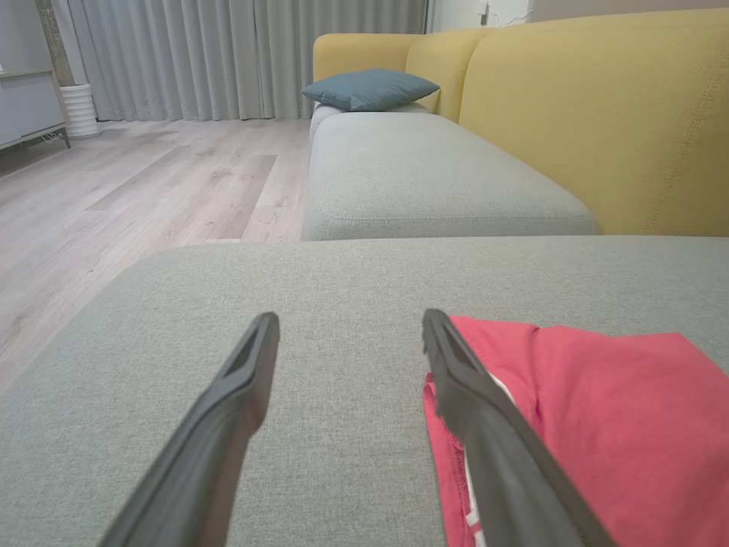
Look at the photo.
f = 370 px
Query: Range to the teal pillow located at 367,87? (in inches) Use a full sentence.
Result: The z-distance from the camera to the teal pillow located at 367,87 is 65.6in.
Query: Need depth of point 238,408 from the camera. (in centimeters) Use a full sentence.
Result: The z-distance from the camera to point 238,408 is 7.3cm.
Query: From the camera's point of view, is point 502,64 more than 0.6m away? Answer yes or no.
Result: Yes
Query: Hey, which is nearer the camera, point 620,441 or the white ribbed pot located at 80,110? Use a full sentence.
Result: When point 620,441 and the white ribbed pot located at 80,110 are compared by distance to the camera, the closer is point 620,441.
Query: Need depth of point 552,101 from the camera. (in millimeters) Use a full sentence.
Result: Relative to the camera, point 552,101 sits at a depth of 945mm.
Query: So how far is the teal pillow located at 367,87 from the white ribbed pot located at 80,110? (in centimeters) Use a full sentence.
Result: The real-world distance between the teal pillow located at 367,87 and the white ribbed pot located at 80,110 is approximately 243.6cm.
